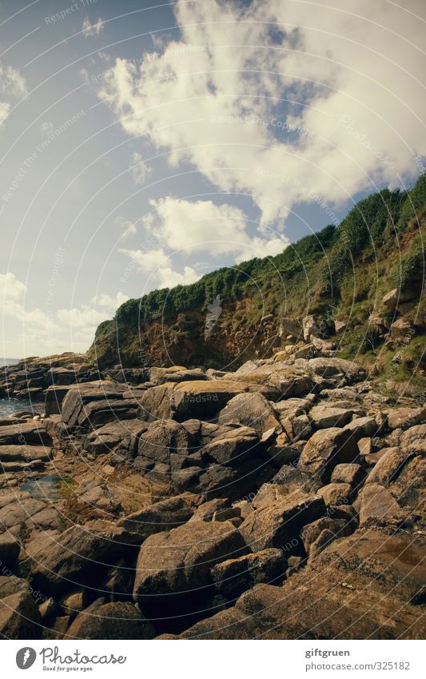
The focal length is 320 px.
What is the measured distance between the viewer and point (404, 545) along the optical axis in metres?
7.59

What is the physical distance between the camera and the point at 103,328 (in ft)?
235

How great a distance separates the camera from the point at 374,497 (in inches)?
371

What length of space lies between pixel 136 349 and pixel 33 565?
51.7 metres

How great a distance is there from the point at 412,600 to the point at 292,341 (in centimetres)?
2915

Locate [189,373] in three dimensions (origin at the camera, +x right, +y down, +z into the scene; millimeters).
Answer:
(-1924, 2853, 26406)

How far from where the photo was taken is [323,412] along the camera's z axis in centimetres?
1569

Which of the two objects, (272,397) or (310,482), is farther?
(272,397)

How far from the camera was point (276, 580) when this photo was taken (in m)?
7.93

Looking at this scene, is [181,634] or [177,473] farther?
[177,473]

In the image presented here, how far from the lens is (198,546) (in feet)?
29.2

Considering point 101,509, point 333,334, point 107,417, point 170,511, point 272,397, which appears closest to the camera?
point 170,511

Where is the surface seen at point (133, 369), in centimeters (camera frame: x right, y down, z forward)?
(-1304, 500, 5241)

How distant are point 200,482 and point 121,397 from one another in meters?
13.7

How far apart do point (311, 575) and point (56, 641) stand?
5885 mm

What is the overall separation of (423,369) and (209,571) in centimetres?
1700

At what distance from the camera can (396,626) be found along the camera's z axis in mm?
5781

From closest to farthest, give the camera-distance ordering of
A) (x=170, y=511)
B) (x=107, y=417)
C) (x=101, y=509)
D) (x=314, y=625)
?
(x=314, y=625), (x=170, y=511), (x=101, y=509), (x=107, y=417)

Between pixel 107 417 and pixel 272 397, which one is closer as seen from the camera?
pixel 272 397

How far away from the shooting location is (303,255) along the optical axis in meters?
45.8

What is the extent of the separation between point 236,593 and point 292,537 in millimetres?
2180

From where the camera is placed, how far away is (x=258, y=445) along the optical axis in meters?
15.3

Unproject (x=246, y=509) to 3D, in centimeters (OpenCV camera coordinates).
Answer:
(127, 643, 1207)
